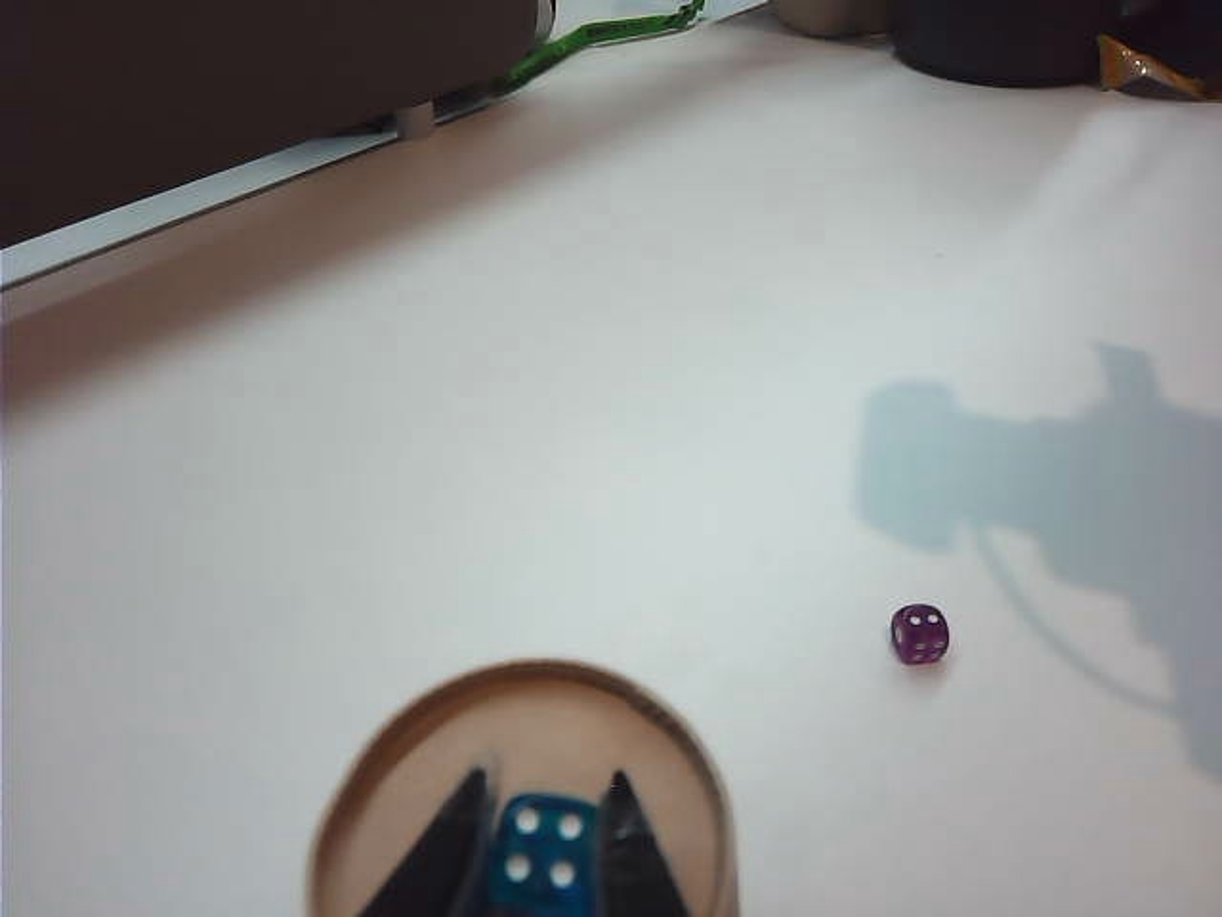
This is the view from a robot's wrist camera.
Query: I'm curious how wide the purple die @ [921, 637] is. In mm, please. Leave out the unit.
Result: 15
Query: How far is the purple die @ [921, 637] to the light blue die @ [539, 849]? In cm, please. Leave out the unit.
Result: 16.2
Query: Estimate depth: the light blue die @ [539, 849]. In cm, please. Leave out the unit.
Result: 9.6
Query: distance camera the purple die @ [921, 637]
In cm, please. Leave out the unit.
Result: 23.2
